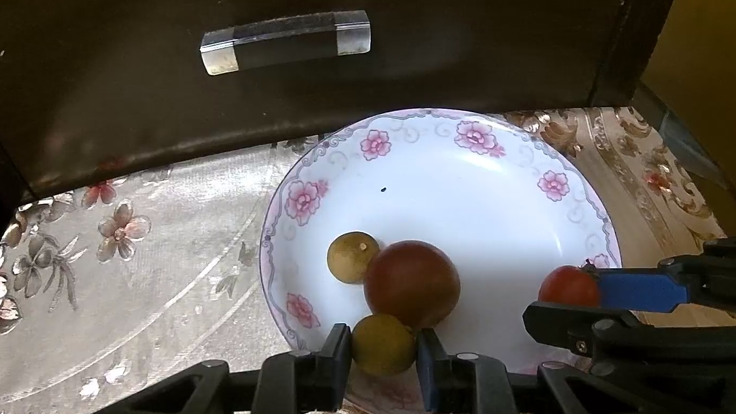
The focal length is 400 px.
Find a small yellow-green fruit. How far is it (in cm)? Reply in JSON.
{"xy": [352, 257], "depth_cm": 18.8}
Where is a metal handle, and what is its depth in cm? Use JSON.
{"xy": [285, 43], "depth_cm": 18.3}
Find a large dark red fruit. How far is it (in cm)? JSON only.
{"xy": [413, 283], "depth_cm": 16.4}
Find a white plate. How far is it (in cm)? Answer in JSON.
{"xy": [489, 203], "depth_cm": 23.1}
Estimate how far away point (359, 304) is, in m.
0.20
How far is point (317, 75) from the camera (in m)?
0.22
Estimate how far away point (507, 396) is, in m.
0.08
